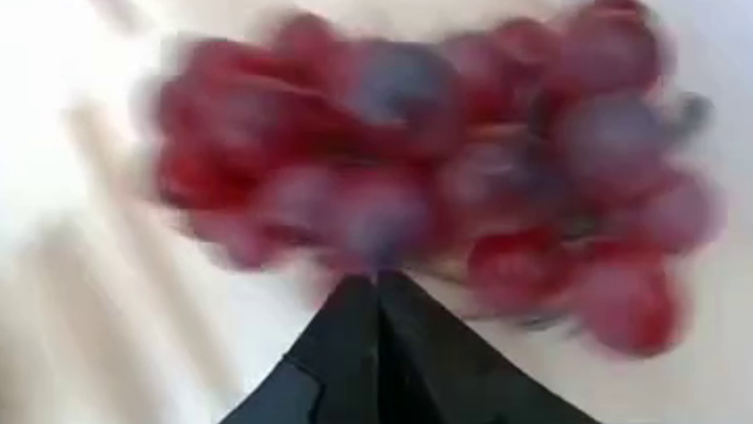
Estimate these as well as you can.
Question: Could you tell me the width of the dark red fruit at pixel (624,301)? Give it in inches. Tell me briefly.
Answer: Somewhere near 0.7 in.

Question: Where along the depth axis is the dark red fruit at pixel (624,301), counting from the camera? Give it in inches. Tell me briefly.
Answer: About 4.1 in.

